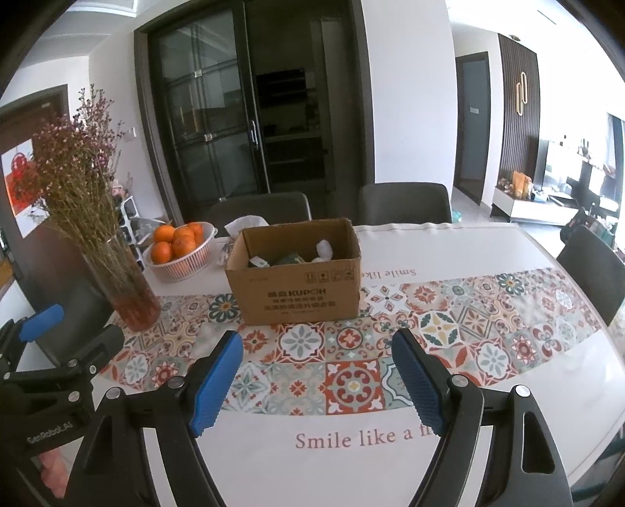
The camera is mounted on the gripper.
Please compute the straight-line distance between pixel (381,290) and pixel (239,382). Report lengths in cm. It comes to 36.0 centimeters.
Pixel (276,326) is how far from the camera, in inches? It's roughly 18.9 inches from the lens.
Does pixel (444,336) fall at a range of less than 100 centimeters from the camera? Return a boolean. True
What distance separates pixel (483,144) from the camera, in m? 2.190 meters, roughly.
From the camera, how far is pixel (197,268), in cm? Roughly 65.4 centimeters from the viewpoint.
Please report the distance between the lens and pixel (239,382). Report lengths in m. Somewhere near 0.378 meters.
